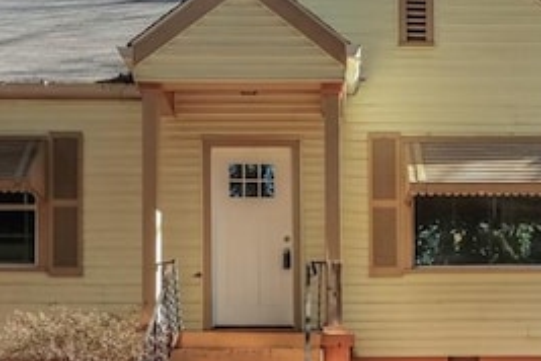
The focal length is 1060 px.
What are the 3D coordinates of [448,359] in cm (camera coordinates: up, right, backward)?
(-189, 188, -1098)

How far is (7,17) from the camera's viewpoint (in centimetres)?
1360

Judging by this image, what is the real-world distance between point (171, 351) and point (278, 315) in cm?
159

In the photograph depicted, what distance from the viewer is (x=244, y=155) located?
38.3 ft

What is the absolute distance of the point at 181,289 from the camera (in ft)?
37.4

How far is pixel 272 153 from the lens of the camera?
1166cm

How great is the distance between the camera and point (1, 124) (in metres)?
11.5

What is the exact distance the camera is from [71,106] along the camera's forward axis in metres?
11.5

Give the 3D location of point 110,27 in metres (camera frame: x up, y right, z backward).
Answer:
(1.87, -1.95, -13.37)

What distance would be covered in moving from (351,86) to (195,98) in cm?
170

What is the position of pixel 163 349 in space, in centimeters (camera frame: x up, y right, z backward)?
(-163, -103, -1023)

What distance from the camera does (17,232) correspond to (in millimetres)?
11519

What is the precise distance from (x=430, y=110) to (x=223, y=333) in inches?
127

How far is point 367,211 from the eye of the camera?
11184 millimetres

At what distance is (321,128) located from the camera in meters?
11.5

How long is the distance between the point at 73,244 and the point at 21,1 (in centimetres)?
440

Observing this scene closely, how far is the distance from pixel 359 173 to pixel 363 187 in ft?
0.52

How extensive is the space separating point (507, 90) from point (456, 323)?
2567 millimetres
